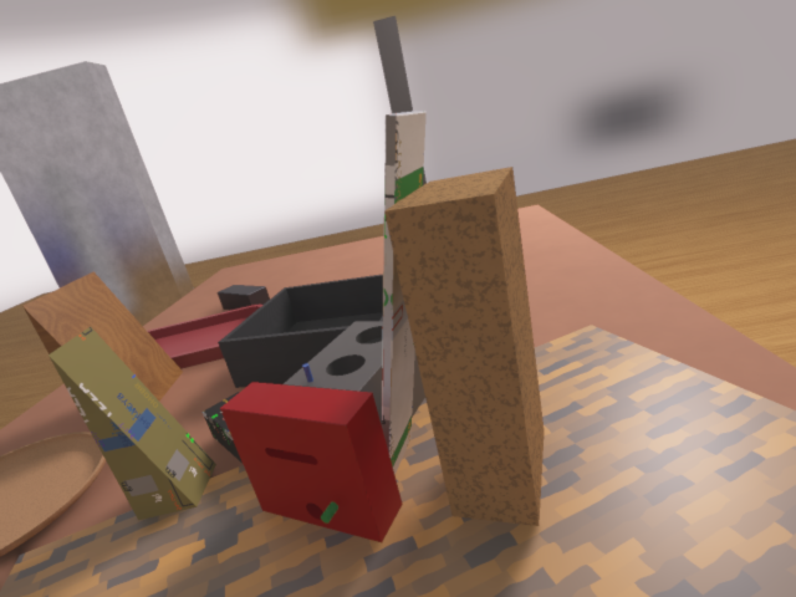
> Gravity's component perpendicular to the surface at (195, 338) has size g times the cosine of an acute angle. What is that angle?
about 0 deg
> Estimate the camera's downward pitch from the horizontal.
about 20 deg
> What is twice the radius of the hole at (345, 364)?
about 3.3 cm
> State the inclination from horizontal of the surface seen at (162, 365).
about 71 deg
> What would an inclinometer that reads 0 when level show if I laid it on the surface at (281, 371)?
about 90 deg
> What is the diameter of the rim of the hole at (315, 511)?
about 1.4 cm
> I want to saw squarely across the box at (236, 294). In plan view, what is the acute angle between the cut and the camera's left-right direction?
about 49 deg
